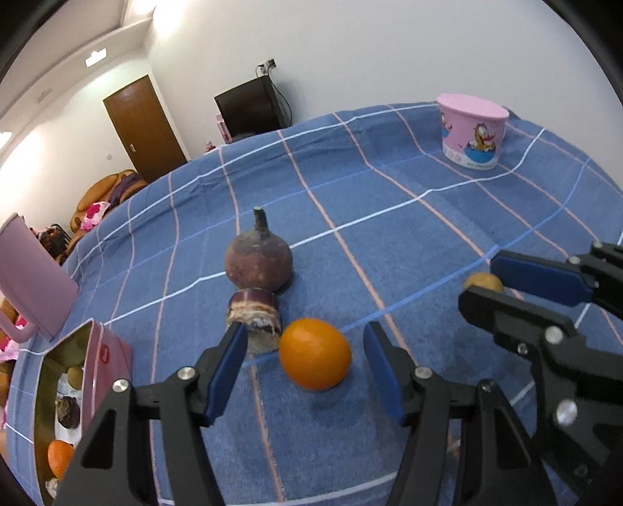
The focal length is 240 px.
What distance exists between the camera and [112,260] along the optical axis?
29.2 cm

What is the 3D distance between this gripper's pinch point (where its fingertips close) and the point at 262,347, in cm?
3.0

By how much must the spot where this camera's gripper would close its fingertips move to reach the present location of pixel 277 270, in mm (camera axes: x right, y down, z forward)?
(-18, -32, 26)

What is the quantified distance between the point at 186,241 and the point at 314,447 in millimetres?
260

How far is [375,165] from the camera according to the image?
10.90 inches

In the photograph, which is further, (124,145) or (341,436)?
(124,145)

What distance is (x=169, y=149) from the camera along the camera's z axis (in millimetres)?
3332

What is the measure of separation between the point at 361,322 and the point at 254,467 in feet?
0.35

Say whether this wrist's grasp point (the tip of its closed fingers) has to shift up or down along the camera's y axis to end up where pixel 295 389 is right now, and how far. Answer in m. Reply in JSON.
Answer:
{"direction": "down", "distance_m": 0.035}

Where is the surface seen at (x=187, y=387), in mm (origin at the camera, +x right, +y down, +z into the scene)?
(-39, 41, 65)

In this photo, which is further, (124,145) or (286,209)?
(124,145)

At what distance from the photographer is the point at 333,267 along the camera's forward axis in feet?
0.58

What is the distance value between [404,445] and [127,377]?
0.21m

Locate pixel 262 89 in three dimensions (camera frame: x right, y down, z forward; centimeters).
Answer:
(-26.6, -110.7, 117.5)

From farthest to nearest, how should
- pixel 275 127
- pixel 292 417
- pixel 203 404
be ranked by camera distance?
pixel 275 127 > pixel 292 417 > pixel 203 404

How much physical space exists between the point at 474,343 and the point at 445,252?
0.07 metres

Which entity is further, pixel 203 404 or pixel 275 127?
pixel 275 127

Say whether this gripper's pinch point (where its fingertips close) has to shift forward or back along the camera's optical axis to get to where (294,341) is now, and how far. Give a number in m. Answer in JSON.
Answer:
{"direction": "back", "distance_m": 0.019}

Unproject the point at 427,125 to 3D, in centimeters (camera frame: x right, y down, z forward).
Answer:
(18.4, -21.1, 27.6)

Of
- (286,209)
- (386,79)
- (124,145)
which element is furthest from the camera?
(124,145)

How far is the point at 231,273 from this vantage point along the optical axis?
15.8 cm

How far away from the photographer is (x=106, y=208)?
7.503 feet

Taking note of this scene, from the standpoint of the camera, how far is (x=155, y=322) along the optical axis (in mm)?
185

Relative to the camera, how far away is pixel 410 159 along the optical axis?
0.27 meters

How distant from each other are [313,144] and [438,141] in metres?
0.19

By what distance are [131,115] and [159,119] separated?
0.55 m

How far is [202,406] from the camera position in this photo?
60 mm
